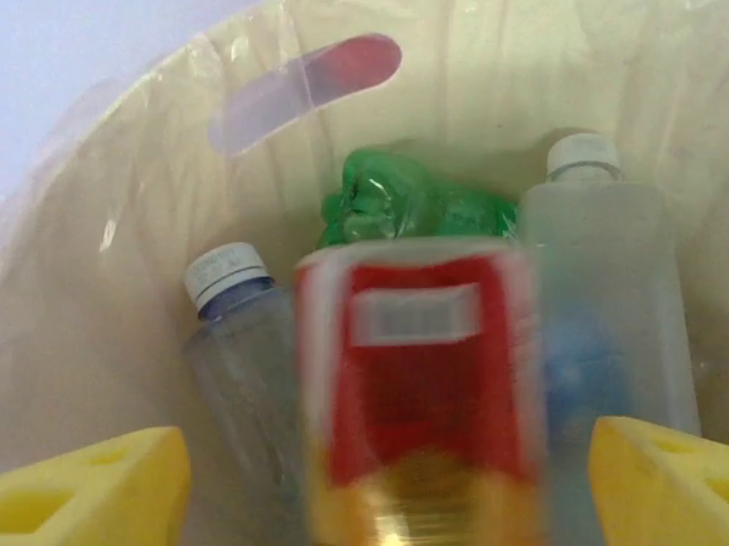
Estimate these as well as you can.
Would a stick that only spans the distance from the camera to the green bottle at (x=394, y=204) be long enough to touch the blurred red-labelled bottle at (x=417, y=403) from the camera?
yes

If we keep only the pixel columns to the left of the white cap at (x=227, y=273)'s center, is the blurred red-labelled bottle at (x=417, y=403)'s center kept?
no

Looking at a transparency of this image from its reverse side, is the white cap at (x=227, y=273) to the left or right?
right

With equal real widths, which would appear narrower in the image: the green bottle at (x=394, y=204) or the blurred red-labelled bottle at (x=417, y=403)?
the green bottle

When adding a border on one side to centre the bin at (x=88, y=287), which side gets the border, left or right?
left

